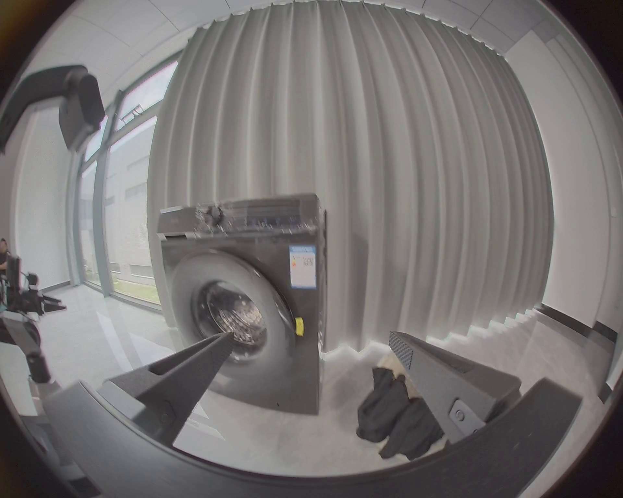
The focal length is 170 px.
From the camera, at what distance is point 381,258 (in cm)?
90.2

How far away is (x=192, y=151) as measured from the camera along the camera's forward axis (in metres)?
0.799

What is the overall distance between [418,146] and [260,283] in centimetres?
102.4

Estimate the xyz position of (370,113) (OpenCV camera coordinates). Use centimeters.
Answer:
(31.0, -71.4, 71.5)

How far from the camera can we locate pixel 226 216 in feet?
1.434

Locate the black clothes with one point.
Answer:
(396, 415)

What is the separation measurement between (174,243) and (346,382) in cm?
97.6

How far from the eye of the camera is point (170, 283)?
0.515 meters

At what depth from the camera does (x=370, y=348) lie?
956mm

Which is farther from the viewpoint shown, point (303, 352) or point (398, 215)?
point (398, 215)

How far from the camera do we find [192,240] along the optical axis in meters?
0.465

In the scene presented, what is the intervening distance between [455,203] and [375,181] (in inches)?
20.40

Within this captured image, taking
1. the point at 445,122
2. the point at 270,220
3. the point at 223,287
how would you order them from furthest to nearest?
the point at 445,122 → the point at 223,287 → the point at 270,220

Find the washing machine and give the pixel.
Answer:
(247,298)

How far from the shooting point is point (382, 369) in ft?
1.225

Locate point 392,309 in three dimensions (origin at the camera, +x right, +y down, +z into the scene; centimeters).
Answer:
(46.8, 35.4, 89.7)

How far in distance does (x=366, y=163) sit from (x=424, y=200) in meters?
0.389

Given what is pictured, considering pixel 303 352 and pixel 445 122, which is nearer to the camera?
pixel 303 352

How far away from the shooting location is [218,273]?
441 mm
